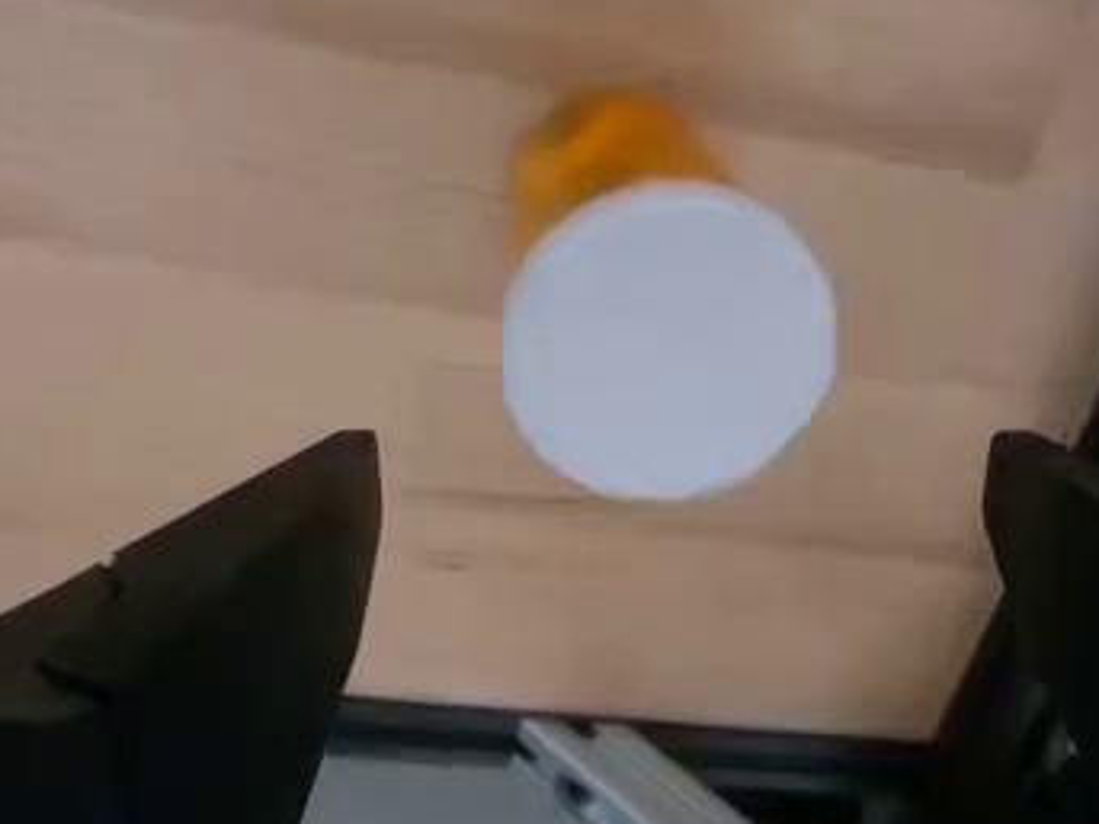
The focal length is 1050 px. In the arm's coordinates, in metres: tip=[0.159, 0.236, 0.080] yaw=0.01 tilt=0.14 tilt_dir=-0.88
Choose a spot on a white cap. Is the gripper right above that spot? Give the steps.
White cap: at (674, 296)
Going straight down, the gripper lands at: (659, 339)
Offset right in the image ~ 0.002 m
Offset up in the image ~ 0.006 m
Image right, in the arm's axes = (cos(yaw), sin(yaw)) = (cos(0.01), sin(0.01)) = (1.000, 0.010)
Image up, in the arm's axes = (-sin(yaw), cos(yaw)) = (-0.010, 1.000)
Move = offset right * image right + offset up * image up = 0.002 * (1.000, 0.010) + 0.006 * (-0.010, 1.000) = (0.002, 0.006) m
New position = tip + move = (0.159, 0.236) + (0.002, 0.006) = (0.161, 0.242) m
Distance to move = sqrt(0.002**2 + 0.006**2) = 0.006 m
Lined up (within 0.02 m)? 0.006 < 0.02, so yes
